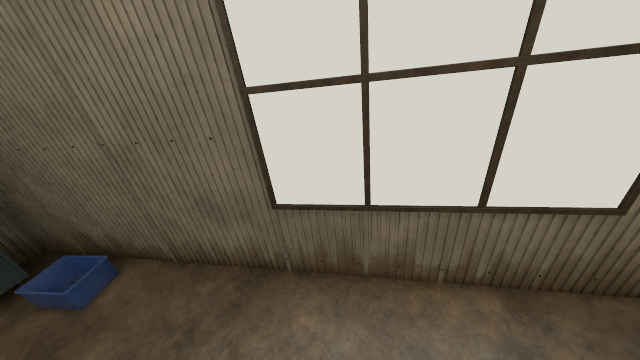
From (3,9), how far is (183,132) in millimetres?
864

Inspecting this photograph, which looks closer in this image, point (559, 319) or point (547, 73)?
point (547, 73)

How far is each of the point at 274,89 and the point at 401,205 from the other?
778 millimetres

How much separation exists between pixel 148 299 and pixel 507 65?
2.20m

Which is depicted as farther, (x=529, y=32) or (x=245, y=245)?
(x=245, y=245)

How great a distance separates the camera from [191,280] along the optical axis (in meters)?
1.56

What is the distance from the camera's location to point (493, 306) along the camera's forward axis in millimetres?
1181

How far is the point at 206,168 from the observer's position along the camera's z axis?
1.22 m

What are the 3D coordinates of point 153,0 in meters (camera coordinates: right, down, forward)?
(-0.632, -0.682, 0.862)

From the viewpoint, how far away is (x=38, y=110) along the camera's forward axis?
4.060 ft

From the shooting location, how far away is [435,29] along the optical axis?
0.74 m

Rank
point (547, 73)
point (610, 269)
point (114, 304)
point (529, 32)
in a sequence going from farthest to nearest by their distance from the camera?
point (114, 304), point (610, 269), point (547, 73), point (529, 32)

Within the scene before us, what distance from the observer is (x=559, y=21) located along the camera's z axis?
675 millimetres

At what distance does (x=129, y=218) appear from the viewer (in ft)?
5.14

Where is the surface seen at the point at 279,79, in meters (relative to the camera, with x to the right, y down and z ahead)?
(-0.162, -0.402, 0.907)

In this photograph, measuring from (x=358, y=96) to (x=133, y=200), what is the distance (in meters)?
1.54

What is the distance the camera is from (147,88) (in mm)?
1044

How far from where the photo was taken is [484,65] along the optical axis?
0.75 metres

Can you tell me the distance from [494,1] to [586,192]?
83.2 centimetres

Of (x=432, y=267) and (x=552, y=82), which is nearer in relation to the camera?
(x=552, y=82)

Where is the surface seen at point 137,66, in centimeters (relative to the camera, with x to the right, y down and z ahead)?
(-80.4, -50.0, 99.9)

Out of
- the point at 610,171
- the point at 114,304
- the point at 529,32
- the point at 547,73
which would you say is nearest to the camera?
the point at 529,32

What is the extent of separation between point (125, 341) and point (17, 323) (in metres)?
0.86
